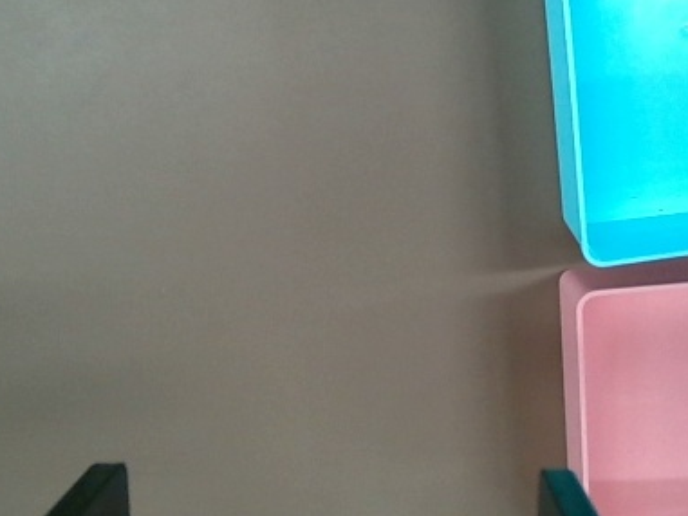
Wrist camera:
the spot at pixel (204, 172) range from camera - 23.2 in
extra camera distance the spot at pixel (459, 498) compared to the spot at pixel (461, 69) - 3.3 in
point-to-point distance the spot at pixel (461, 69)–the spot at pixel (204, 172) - 9.0 in
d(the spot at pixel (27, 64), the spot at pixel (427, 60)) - 12.9 in
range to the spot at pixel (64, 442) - 25.8 in
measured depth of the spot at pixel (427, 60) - 21.8 in
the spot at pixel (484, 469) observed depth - 24.7 in
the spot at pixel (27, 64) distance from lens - 22.9 in
